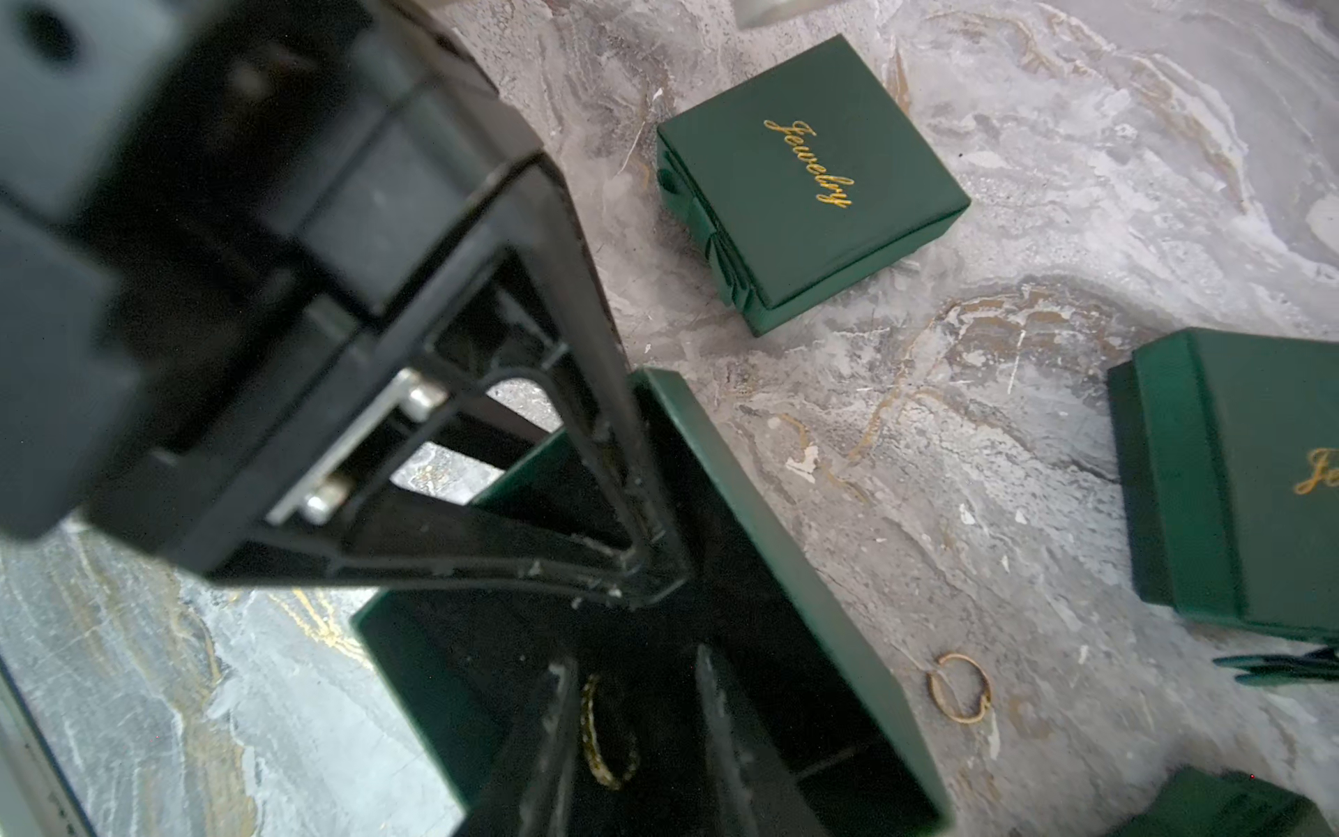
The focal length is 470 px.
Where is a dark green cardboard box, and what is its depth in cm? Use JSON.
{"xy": [806, 184], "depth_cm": 17.4}
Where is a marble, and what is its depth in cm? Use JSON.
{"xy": [1132, 129], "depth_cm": 21.4}
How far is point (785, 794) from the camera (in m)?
0.062
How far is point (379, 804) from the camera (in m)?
0.162
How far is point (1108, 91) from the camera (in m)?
0.220
